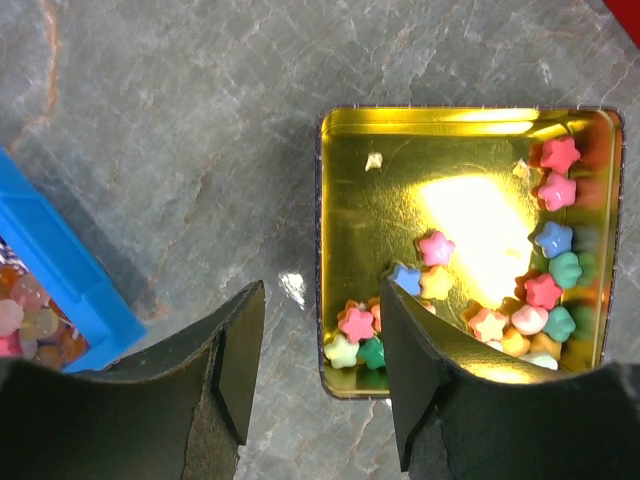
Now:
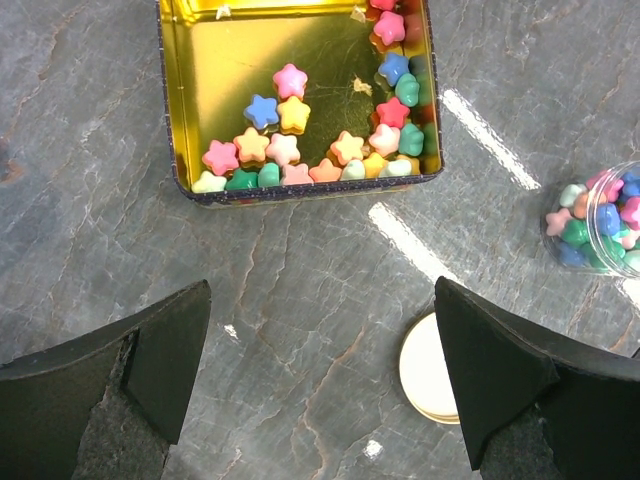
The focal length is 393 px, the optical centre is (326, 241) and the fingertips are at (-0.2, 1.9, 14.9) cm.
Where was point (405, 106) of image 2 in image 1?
[559, 288]
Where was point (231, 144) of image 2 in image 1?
[369, 314]
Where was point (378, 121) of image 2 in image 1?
[526, 298]
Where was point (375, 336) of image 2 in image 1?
out of view
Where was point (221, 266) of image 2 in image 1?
[342, 415]
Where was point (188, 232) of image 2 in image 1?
[314, 381]
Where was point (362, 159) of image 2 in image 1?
[501, 340]
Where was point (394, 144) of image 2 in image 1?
[539, 328]
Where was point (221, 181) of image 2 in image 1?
[354, 349]
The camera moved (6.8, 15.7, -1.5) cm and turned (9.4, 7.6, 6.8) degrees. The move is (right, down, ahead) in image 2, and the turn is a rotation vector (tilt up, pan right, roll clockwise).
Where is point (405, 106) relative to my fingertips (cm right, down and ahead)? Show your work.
In image 1: (559, 288)
Lens distortion: small
Without the rotation = (559, 288) rotated by (-9.4, -7.6, -6.8) degrees = (506, 325)
Disparity in y = 325 - 106 = 219 px
Pixels from centre = 325 - 241 = 84 px
Depth = (focal length * move down - pixels from centre * move ahead) / disparity = (393 * 15.7 - 84 * (-1.5)) / 219 = (6170.1 - (-126)) / 219 = 6296.1 / 219 = 28.7 cm
Right of the camera = (x - centre x) * depth / focal length = (405 - 326) * 28.7 / 393 = 5.8 cm
Down from the camera = (y - centre y) * depth / focal length = (106 - 241) * 28.7 / 393 = -9.9 cm
From the fingertips = (right, down, depth) - fingertips = (5.8, -9.9, 28.7) - (-0.2, 1.9, 14.9) = (6.0, -11.8, 13.8) cm
Would the fingertips close on that exact spot? no
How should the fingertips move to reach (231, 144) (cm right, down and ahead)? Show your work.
In image 1: (369, 314)
Lens distortion: small
Without the rotation = (369, 314) rotated by (-9.4, -7.6, -6.8) degrees = (330, 380)
Disparity in y = 380 - 144 = 236 px
Pixels from centre = 380 - 241 = 139 px
Depth = (focal length * move down - pixels from centre * move ahead) / disparity = (393 * 15.7 - 139 * (-1.5)) / 236 = (6170.1 - (-208.5)) / 236 = 6378.6 / 236 = 27.0 cm
Right of the camera = (x - centre x) * depth / focal length = (231 - 326) * 27.0 / 393 = -6.5 cm
Down from the camera = (y - centre y) * depth / focal length = (144 - 241) * 27.0 / 393 = -6.7 cm
From the fingertips = (right, down, depth) - fingertips = (-6.5, -6.7, 27.0) - (-0.2, 1.9, 14.9) = (-6.3, -8.6, 12.1) cm
Would the fingertips close on that exact spot? no
